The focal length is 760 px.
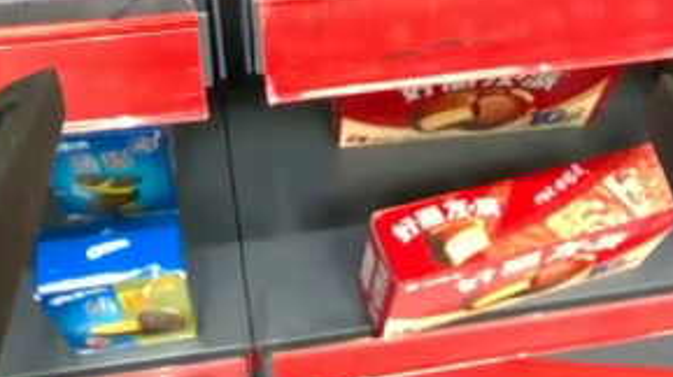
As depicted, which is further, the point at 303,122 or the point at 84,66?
the point at 303,122

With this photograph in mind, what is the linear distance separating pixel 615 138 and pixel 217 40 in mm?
536

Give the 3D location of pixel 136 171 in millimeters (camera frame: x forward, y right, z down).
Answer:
(575, -153, -14)

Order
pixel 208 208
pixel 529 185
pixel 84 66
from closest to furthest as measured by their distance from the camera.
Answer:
pixel 84 66 → pixel 529 185 → pixel 208 208

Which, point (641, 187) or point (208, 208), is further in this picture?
point (208, 208)

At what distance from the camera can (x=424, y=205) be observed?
0.54m

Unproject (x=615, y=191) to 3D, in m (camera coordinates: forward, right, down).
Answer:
(0.549, 0.198, 0.001)

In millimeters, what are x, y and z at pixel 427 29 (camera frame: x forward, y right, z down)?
(258, 31, -55)

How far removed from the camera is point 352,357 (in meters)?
0.61

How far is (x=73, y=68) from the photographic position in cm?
24.6

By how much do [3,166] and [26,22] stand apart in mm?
164

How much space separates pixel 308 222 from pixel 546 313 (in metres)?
0.20

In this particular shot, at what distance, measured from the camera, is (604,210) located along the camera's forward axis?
0.55 m

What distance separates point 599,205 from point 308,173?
24.8 cm

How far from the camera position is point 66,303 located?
50.7cm

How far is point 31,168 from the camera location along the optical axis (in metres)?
0.11

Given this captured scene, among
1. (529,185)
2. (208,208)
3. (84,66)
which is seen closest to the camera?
(84,66)

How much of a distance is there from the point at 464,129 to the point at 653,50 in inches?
16.08

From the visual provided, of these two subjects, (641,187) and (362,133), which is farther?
(362,133)

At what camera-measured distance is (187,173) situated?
2.199 feet

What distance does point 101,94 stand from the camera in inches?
10.00

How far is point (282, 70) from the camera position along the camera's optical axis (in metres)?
0.26

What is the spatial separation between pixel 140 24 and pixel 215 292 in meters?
0.41
